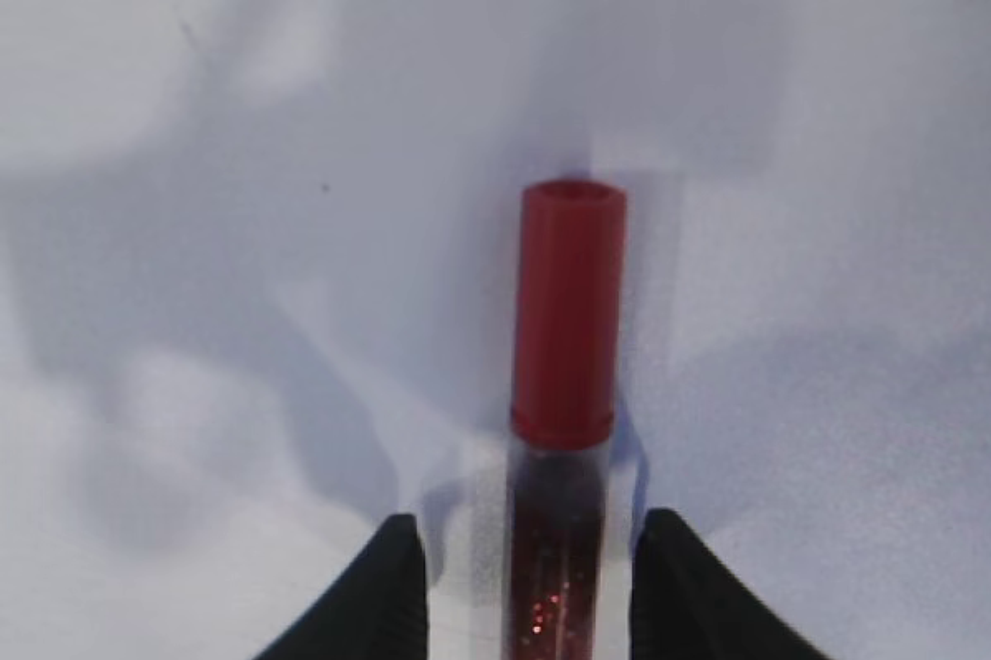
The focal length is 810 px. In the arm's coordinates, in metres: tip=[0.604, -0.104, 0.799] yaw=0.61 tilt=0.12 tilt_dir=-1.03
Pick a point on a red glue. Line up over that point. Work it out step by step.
Red glue: pixel (560, 546)
Going straight down, the gripper lands at: (525, 536)
Error right in the image ≈ 0.005 m
Error up in the image ≈ 0.007 m
Image right, in the arm's axes = (cos(yaw), sin(yaw)) = (cos(0.61), sin(0.61)) = (0.820, 0.573)
Image up, in the arm's axes = (-sin(yaw), cos(yaw)) = (-0.573, 0.820)
Move = error right · image right + error up · image up = 0.005 · (0.820, 0.573) + 0.007 · (-0.573, 0.820) = (0.000, 0.009) m
Target = tip + move = (0.604, -0.104) + (0.000, 0.009) = (0.604, -0.095) m
Length of the move = √(0.000² + 0.009²) = 0.009 m
Already lined up (within 0.02 m)? 0.009 < 0.02, so yes
